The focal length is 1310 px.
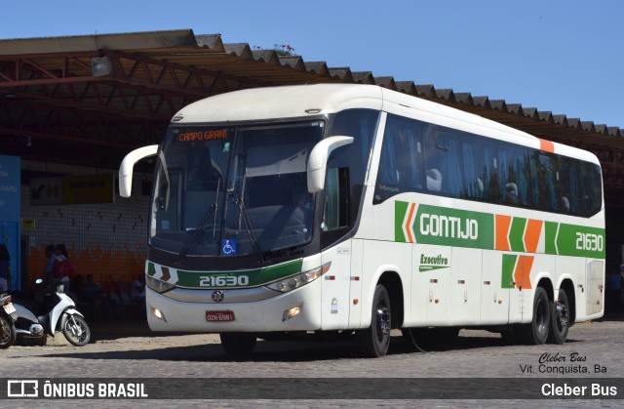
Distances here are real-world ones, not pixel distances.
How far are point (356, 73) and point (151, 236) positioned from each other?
9019 millimetres

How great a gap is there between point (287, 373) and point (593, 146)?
1019 inches

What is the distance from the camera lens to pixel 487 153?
20.9 metres

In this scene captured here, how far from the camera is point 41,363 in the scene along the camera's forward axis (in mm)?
15508

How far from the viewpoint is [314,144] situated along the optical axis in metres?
15.9

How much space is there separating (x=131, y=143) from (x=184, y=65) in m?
10.00

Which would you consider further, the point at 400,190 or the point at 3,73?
the point at 3,73

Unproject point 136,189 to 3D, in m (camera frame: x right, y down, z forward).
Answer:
(-5.12, -0.43, 38.41)

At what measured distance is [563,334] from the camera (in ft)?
77.2

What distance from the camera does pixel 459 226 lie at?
19.6 metres

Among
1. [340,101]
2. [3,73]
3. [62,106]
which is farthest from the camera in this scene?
[62,106]

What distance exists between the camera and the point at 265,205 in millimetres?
15828

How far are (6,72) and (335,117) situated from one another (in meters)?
9.84

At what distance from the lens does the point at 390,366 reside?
15328 mm

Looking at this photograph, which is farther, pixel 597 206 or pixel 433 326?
pixel 597 206

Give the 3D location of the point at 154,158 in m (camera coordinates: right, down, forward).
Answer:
(-4.29, -1.25, 35.81)

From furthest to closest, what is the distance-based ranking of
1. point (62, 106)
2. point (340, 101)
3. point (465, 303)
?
point (62, 106)
point (465, 303)
point (340, 101)

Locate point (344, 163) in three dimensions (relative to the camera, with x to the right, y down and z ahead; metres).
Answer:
(0.40, -0.50, 16.17)

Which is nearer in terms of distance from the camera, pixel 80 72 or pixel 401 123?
pixel 401 123

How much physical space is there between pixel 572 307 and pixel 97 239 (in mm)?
17343

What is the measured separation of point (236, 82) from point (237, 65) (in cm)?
235

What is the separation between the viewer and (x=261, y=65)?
907 inches

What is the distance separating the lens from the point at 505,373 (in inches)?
561
